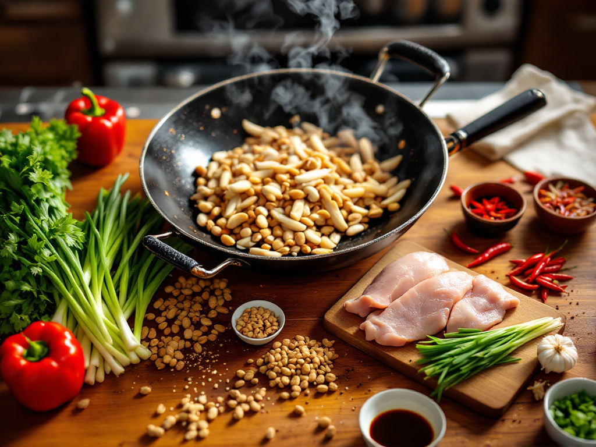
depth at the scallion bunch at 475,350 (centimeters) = 82.3
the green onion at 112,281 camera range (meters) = 0.906
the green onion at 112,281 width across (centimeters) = 12.0
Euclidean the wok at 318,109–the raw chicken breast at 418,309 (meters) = 0.356
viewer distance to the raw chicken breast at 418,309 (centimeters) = 86.0
